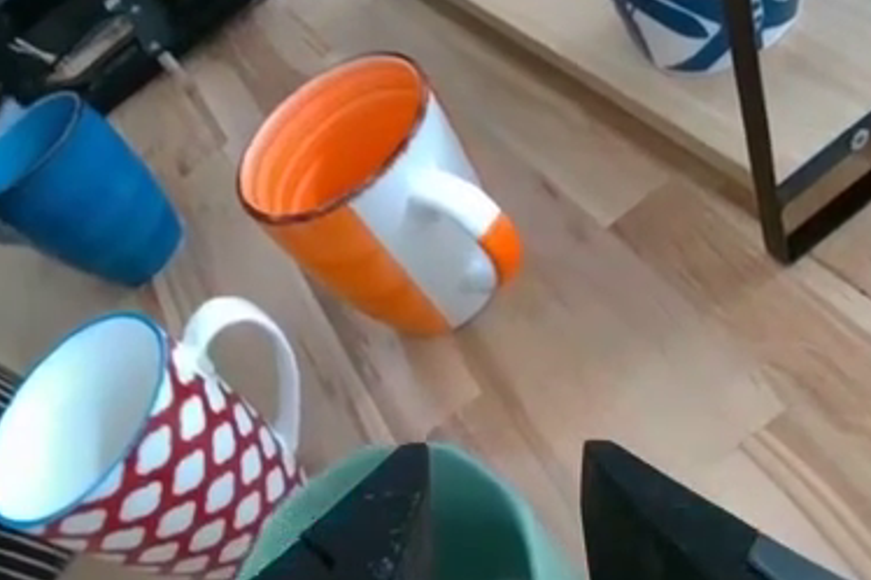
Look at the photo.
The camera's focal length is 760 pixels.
[INFO] depth to the white handle at (227, 310): 28 cm.
[INFO] width of the orange mug at (362, 192): 8 cm.
[INFO] depth at the blue-patterned white mug at (688, 40): 28 cm.
[INFO] the red-and-white patterned mug at (138, 469) distance from viewpoint: 24 cm.
[INFO] object length the orange mug at (362, 192): 12 cm.
